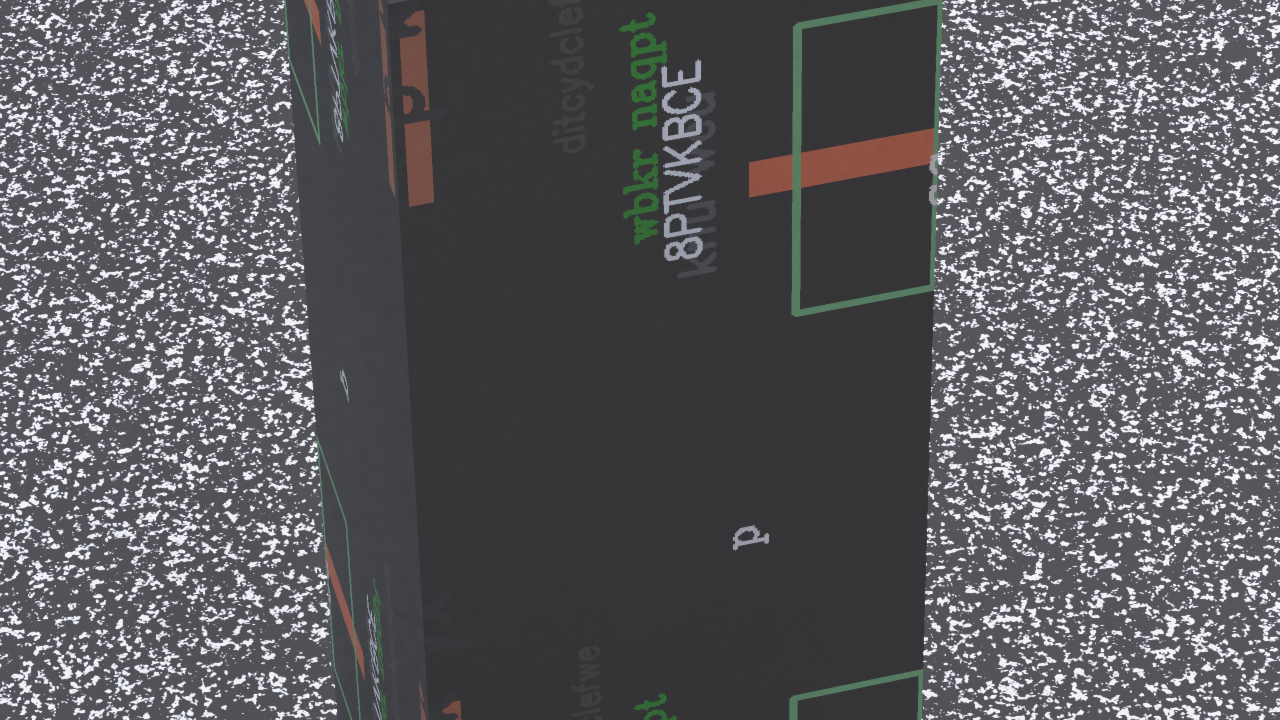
### Is the spot at (931, 608) in front of the spot at (478, 712), as seen from the camera? (Y/N)
N

### What distance is there between the spot at (632, 373) and the spot at (931, 608)? Answer in a sentence.
The spot at (632, 373) and the spot at (931, 608) are 17.6 centimetres apart.

### How far does the spot at (843, 334) sit from the spot at (478, 712)? Answer in a sentence.
Measured in 3D, the distance from the spot at (478, 712) to the spot at (843, 334) is 7.7 centimetres.

### What is the direct line distance between the spot at (426, 68) and the spot at (560, 414)? Answer in a sentence.
Taking depth into account, the spot at (426, 68) and the spot at (560, 414) are 6.4 centimetres apart.

